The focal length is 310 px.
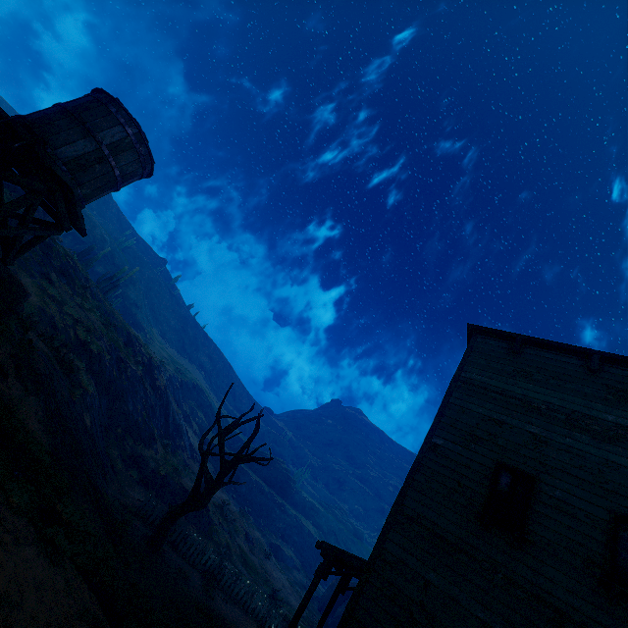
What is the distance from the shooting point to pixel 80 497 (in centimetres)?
797

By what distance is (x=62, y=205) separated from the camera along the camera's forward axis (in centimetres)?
866

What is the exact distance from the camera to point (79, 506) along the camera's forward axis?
24.8ft

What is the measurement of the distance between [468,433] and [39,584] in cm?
861

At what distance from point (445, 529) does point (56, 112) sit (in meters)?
14.1

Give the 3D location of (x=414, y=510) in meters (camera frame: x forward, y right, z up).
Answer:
(7.12, 2.28, -4.46)

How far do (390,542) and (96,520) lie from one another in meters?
7.62

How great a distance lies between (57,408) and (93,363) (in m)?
9.98

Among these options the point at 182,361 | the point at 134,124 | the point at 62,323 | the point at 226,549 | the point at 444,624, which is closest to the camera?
the point at 444,624

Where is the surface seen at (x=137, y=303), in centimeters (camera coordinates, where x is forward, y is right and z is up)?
(5484, -3076, 180)

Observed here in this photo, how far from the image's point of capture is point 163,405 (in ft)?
92.9

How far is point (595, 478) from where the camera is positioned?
6617 millimetres

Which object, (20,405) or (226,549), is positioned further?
(226,549)

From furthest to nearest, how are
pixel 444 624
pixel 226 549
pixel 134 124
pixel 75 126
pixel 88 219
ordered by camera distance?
pixel 88 219 > pixel 226 549 > pixel 134 124 > pixel 75 126 > pixel 444 624

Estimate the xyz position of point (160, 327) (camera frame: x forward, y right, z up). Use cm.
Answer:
(7219, -3530, -305)

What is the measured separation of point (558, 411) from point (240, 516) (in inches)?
1187

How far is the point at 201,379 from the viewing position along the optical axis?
247 ft

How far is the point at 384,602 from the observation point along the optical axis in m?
6.13

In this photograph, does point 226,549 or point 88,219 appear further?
point 88,219

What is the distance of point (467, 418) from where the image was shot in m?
8.30

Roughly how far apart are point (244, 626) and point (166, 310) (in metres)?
73.3

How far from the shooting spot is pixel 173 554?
13.1 m

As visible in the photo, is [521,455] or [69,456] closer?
[521,455]
